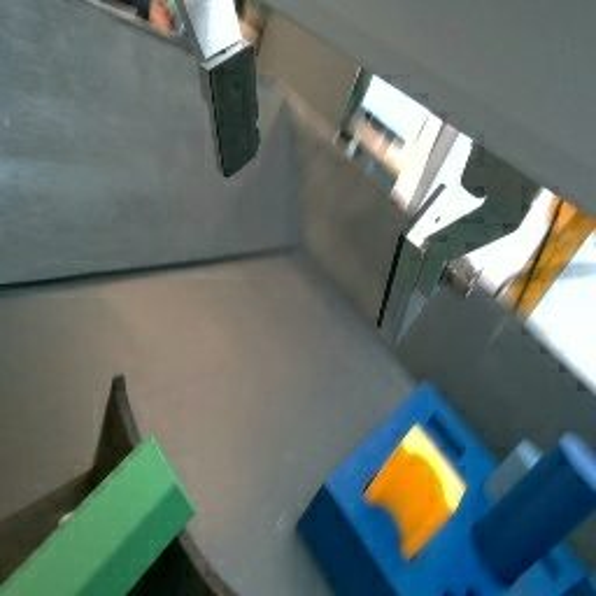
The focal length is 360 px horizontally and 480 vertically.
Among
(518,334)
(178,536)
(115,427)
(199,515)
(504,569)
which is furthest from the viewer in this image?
(518,334)

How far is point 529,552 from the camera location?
11.13 inches

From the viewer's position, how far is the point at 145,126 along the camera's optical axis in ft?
1.348

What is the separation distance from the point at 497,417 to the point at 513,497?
211mm

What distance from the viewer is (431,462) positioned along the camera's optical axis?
0.267 m

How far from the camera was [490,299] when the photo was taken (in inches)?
19.40

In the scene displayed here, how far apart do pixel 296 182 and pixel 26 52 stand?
393mm

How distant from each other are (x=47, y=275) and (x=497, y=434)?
1.780 feet

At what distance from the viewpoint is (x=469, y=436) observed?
0.424 m

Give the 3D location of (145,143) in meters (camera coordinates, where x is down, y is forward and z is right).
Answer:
(-0.132, 0.410, -0.166)

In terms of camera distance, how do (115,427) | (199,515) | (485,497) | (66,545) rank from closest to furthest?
1. (66,545)
2. (115,427)
3. (199,515)
4. (485,497)

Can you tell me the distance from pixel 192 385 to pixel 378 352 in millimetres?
307

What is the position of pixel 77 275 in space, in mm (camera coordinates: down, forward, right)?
(-16, 348, -206)

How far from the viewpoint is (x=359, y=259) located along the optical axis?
0.578m

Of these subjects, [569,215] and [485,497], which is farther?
[569,215]

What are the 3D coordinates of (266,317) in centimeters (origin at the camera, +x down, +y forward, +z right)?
(1.9, 46.3, -3.2)

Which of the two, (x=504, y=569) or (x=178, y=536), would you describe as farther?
(x=504, y=569)

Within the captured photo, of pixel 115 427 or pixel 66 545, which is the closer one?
pixel 66 545

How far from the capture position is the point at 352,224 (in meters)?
0.583

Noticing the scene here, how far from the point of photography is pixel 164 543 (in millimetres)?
171

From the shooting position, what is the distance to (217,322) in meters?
0.411

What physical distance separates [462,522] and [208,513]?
0.224m

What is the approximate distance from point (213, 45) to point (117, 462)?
184 millimetres
